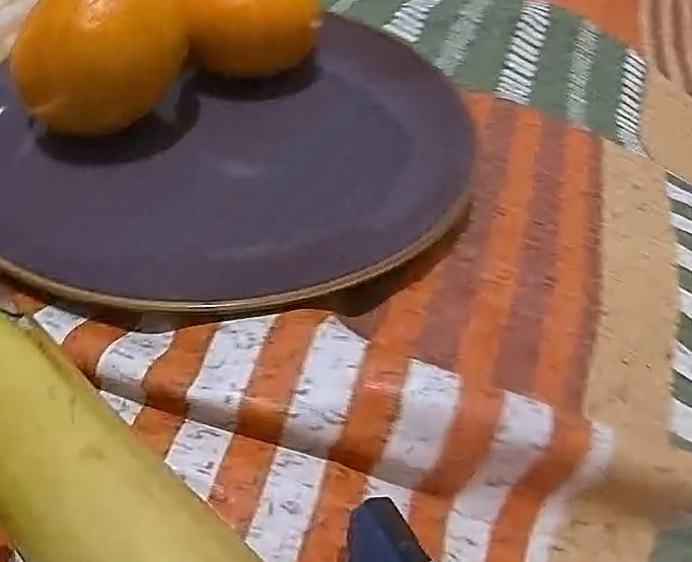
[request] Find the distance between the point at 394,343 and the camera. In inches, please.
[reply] 6.8 inches
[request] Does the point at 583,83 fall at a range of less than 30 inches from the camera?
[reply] yes
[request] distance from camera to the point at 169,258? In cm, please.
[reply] 17.1 centimeters
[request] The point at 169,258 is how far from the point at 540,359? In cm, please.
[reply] 11.3 centimeters
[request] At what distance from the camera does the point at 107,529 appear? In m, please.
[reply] 0.095 meters
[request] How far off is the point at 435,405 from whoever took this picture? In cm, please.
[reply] 14.3 centimeters
